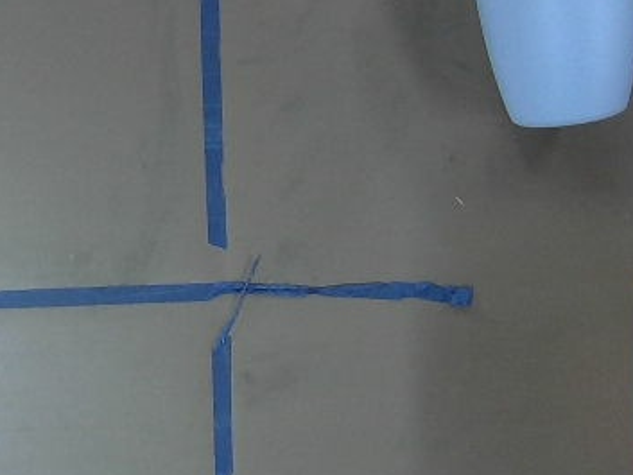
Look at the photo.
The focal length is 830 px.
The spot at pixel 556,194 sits 45.7 cm from the camera.
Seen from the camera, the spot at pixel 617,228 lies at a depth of 46.4 cm.
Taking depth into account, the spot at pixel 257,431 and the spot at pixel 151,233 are 12.2 cm apart.
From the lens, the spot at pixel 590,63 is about 38.8 cm away.
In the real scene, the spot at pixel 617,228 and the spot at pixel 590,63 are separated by 11.1 cm, point to point.
